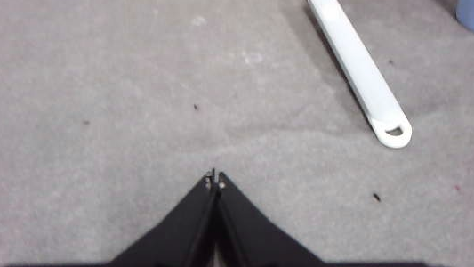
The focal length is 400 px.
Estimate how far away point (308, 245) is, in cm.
19.6
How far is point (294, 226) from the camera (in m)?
0.203
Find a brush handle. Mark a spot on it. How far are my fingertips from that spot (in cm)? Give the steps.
Where the fingertips would meet: pixel (214, 186), depth ≈ 13.3 cm
Brush handle: pixel (382, 110), depth ≈ 24.3 cm
Ahead = object depth − fingertip depth = 24.3 − 13.3 = 11.0 cm
Right of the fingertips ≈ 10.1 cm
Down from the fingertips ≈ -2.3 cm
Distance = √(ahead² + right² + down²) = √(11.0² + 10.1² + (-2.3)²) = 15.1 cm
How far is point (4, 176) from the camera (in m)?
0.237
